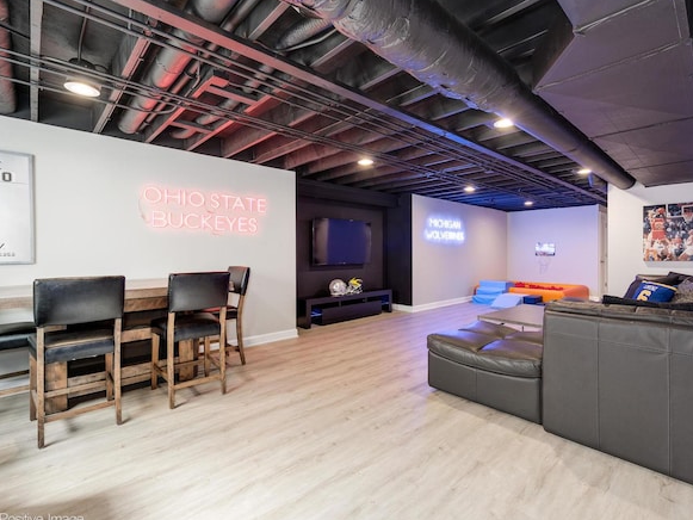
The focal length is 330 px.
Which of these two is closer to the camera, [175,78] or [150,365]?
[175,78]

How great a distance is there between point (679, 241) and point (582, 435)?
495cm

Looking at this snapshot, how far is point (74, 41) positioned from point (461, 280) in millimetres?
8652

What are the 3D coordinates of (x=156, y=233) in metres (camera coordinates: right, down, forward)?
(-2.33, -0.33, 4.13)

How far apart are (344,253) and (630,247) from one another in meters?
5.13

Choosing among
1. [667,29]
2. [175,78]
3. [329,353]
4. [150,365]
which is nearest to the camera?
[667,29]

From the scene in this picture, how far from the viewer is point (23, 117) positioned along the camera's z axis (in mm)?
3359

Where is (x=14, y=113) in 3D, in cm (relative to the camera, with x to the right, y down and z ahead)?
(-324, -143, 330)

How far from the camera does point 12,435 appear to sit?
2.52 meters

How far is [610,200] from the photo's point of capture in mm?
5917

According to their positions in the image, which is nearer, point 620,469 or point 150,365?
point 620,469

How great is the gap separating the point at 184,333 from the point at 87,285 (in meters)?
0.83

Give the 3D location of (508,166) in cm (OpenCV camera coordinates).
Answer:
(249, -144, 504)

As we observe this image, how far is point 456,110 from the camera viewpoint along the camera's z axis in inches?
123

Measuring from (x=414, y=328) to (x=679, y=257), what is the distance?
4.37 meters

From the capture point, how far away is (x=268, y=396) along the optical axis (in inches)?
124

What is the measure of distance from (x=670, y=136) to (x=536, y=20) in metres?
2.16

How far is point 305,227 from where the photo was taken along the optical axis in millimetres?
6569

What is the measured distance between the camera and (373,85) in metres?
2.73

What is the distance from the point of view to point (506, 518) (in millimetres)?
1703

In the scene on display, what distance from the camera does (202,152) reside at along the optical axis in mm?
4466

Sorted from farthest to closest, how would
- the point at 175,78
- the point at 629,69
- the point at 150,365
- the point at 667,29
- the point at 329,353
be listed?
the point at 329,353 > the point at 150,365 > the point at 175,78 > the point at 629,69 > the point at 667,29

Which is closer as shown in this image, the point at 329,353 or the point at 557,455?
the point at 557,455
